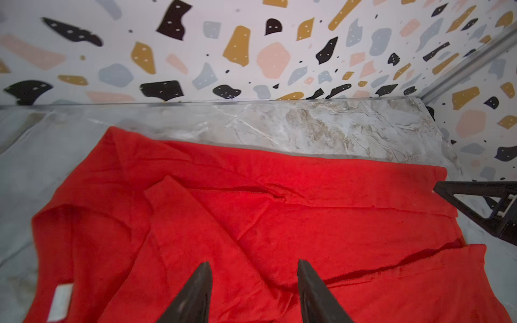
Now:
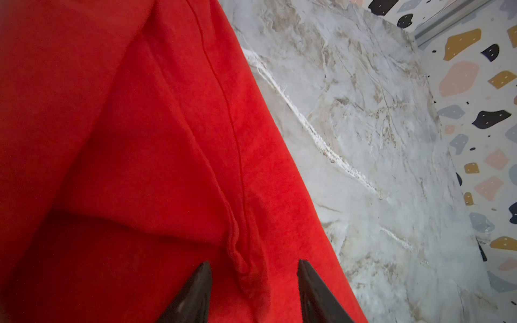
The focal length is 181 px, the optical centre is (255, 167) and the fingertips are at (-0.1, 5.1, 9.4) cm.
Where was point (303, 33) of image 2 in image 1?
[331, 135]
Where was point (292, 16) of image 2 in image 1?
[323, 128]
